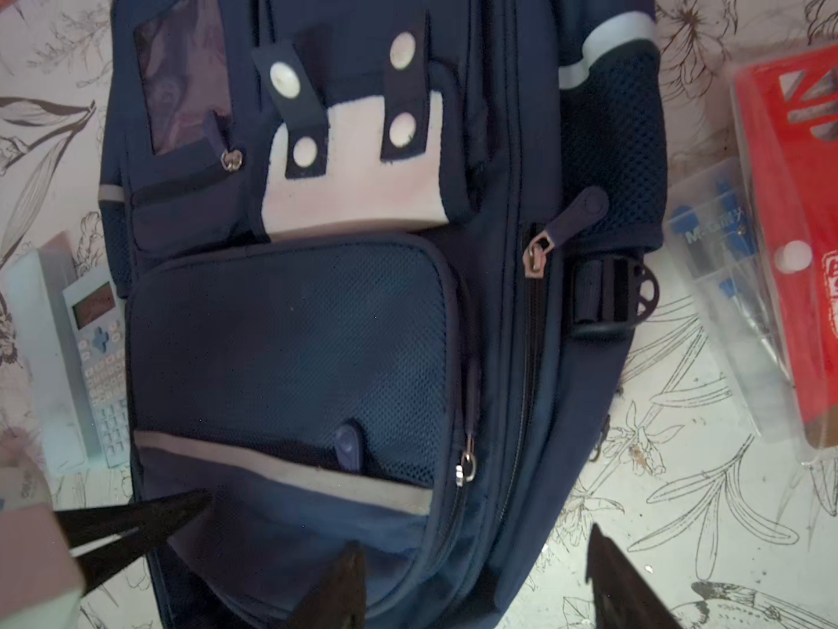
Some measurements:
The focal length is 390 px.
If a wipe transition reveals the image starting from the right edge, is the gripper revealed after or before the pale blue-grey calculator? Before
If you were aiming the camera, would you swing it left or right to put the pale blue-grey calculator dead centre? Left
